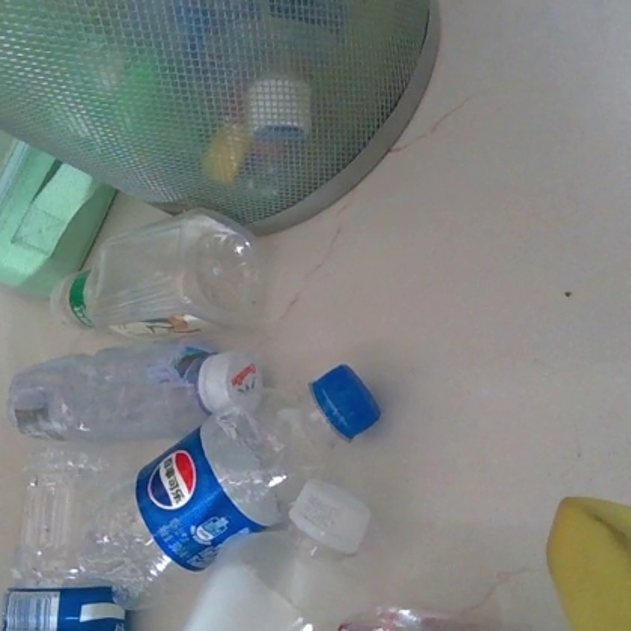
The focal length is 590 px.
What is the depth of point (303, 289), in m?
0.326
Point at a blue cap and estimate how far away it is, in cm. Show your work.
Pixel: (345, 399)
Edge pixels: (327, 372), (365, 430)
Apparent span = sqrt((365 - 327)**2 + (430 - 372)**2) = 69 px
Actual span ~ 3.0 cm
Depth = focal length * actual span / apparent span = 590 * 3.0 / 69 = 25.7 cm
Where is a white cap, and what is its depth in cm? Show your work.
Pixel: (329, 512)
Edge pixels: (297, 499), (364, 532)
Apparent span = sqrt((364 - 297)**2 + (532 - 499)**2) = 75 px
Actual span ~ 2.9 cm
Depth = focal length * actual span / apparent span = 590 * 2.9 / 75 = 22.8 cm
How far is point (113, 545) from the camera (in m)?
0.274
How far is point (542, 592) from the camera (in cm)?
21.5
